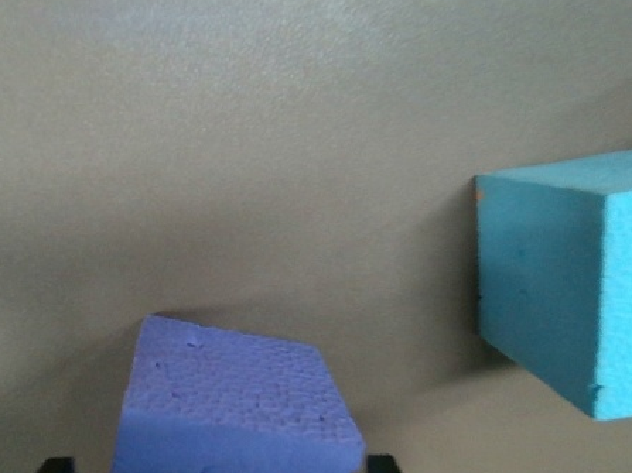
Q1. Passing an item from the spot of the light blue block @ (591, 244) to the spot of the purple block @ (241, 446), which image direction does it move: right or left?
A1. left

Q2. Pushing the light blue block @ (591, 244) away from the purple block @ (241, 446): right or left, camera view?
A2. right

